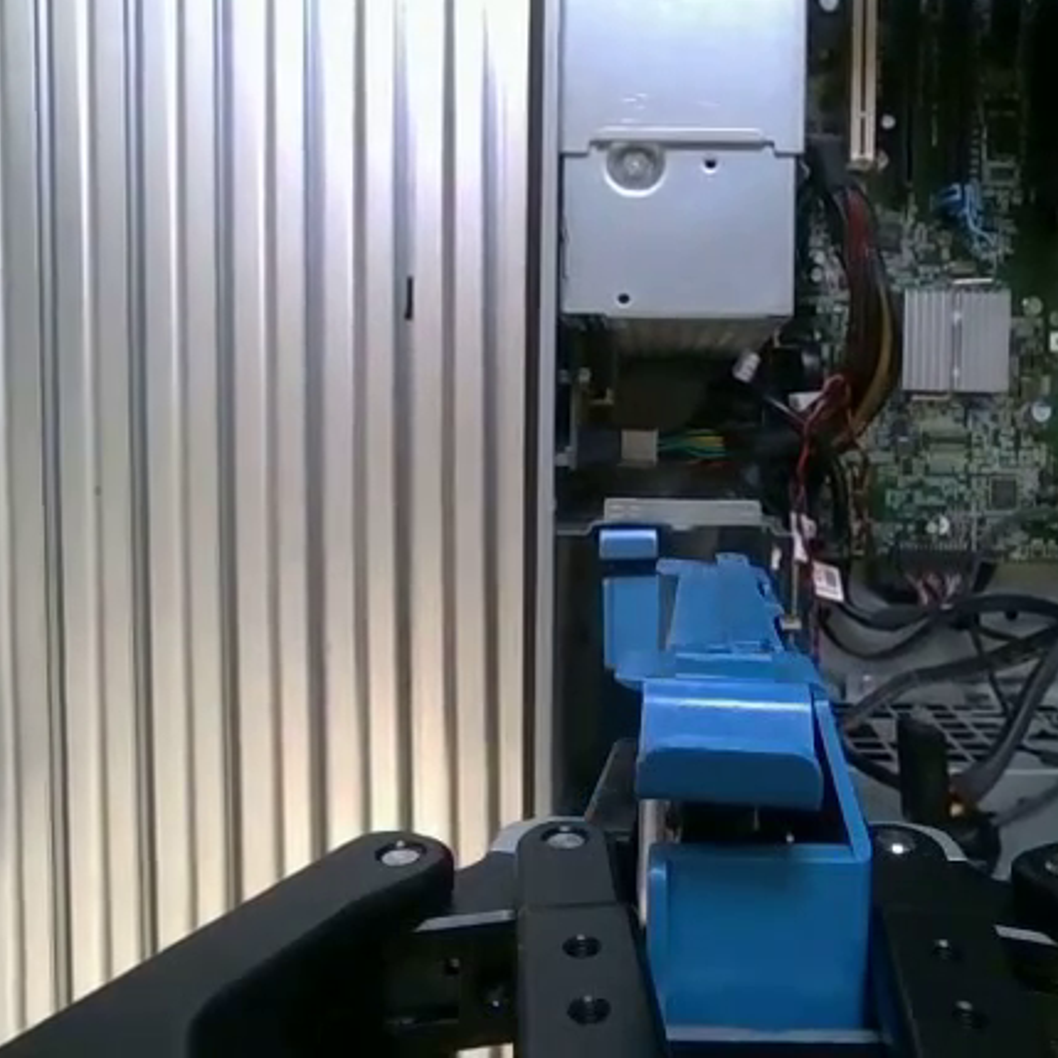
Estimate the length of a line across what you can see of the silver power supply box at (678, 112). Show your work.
Real span ≈ 6.5 cm
Opposite edges: (559, 111), (803, 115)
Span in pixels = √((803 − 559)² + (115 − 111)²) = 244 px
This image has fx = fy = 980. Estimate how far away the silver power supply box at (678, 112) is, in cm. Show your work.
Depth = focal length × real span / span in pixels = 980 × 6.5 / 244 = 26.1 cm
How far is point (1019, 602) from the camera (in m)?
0.412
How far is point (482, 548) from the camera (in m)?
0.443
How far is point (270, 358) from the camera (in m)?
0.433
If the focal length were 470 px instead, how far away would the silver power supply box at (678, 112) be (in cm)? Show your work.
Depth = focal length × real span / span in pixels = 470 × 6.5 / 244 = 12.5 cm
